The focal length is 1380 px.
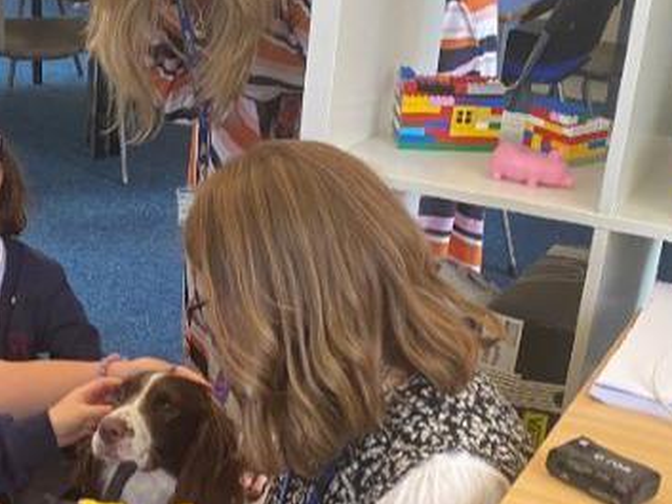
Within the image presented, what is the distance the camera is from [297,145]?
1.37 m

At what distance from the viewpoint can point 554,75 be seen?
13.1 ft

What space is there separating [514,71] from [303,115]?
2.25m

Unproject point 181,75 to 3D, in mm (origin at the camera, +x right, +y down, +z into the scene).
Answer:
(-245, -281, 2192)

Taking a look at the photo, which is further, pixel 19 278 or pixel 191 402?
pixel 19 278

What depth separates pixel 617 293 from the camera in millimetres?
2067

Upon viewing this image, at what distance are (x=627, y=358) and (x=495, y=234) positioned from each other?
2.67 metres

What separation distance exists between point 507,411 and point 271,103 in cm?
88

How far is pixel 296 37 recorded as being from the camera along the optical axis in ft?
6.96

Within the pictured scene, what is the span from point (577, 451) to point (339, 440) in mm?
226

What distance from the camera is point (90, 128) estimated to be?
473 cm

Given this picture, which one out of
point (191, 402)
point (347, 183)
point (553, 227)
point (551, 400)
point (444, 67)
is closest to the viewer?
point (347, 183)

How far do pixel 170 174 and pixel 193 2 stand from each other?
101 inches

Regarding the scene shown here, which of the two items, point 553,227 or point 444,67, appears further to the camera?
point 553,227

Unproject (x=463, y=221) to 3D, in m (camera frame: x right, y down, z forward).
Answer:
(0.23, -0.05, 2.55)

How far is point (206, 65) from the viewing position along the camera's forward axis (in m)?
2.10

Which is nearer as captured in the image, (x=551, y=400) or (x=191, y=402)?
(x=191, y=402)

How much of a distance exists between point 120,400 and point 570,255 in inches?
43.1

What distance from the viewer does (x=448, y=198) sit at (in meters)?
1.95

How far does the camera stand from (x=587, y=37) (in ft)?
13.1

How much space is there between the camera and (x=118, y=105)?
7.38ft

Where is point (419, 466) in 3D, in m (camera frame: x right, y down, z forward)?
(0.08, 0.21, 1.33)

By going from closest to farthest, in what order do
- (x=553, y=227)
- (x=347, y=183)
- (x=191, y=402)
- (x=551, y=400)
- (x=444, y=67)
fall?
1. (x=347, y=183)
2. (x=191, y=402)
3. (x=551, y=400)
4. (x=444, y=67)
5. (x=553, y=227)
